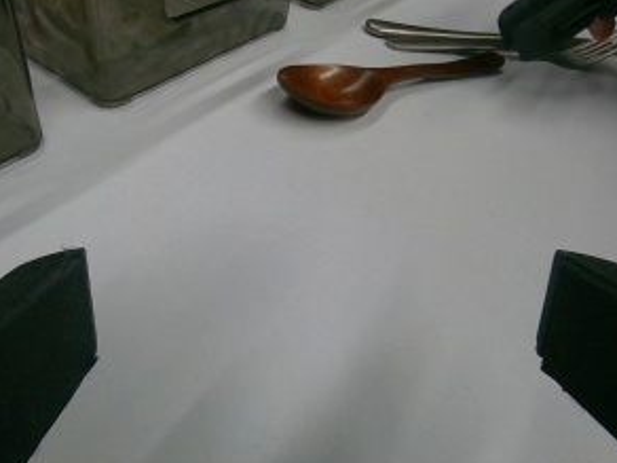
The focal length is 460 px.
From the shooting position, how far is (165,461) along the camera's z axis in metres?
0.119

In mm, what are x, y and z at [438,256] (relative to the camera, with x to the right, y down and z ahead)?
(53, 10, 192)

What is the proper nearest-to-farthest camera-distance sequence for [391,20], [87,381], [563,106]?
[87,381], [563,106], [391,20]

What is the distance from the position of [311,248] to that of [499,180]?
0.114 meters

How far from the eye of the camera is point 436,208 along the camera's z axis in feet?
0.694

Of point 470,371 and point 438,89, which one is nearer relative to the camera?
point 470,371

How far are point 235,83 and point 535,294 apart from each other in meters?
0.175

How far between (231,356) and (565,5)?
10.41 inches

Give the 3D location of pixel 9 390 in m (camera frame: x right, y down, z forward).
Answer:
(-0.040, 0.021, 0.058)

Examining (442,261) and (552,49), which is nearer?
(442,261)

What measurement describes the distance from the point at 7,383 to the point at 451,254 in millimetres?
169

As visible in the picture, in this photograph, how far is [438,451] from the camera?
0.138 metres

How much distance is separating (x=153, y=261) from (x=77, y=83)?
10.7cm

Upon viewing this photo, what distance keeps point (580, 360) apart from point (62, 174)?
7.01 inches

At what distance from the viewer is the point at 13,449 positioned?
0.059m

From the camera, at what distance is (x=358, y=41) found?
306mm

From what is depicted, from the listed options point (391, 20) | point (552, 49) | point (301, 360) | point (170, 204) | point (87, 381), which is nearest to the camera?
point (87, 381)

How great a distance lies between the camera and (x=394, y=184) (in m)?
0.216

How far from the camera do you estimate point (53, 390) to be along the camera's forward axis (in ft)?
0.224

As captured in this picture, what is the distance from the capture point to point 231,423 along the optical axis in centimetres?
12.9

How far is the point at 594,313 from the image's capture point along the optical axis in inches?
3.20

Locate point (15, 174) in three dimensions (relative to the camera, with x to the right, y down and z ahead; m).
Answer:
(-0.114, -0.022, 0.170)

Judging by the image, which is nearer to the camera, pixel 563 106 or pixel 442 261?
pixel 442 261
